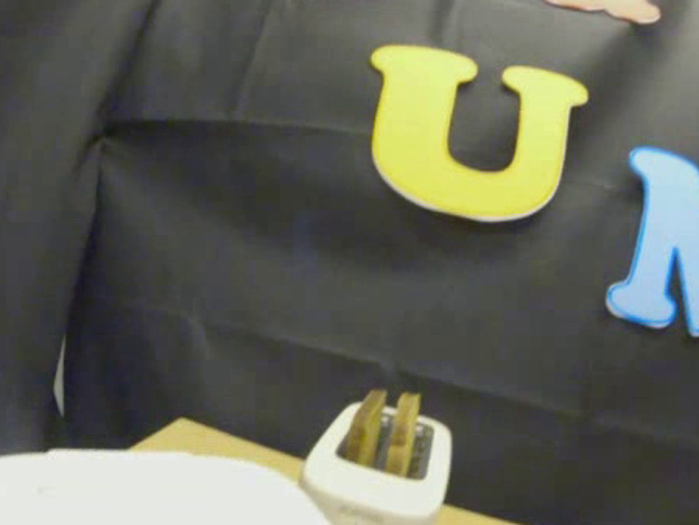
In this image, which is closer: pixel [326, 472] or pixel [497, 243]?
Answer: Pixel [326, 472]
Give me the depth of pixel [63, 432]. Roughly is fine. Write numbers in words.
Answer: Ninety-one centimetres
depth from camera for pixel [128, 116]
Roughly is fine. Write numbers in words.
Answer: Ninety-four centimetres
distance pixel [586, 363] and pixel [321, 304]
Roughly is fine. Write numbers in words.
Answer: Forty-six centimetres
Pixel [106, 187] or pixel [586, 363]: which one is nearer the camera?
Answer: Pixel [586, 363]
57 centimetres: is pixel [321, 304] farther than that from the camera? (Y/N)
Answer: Y
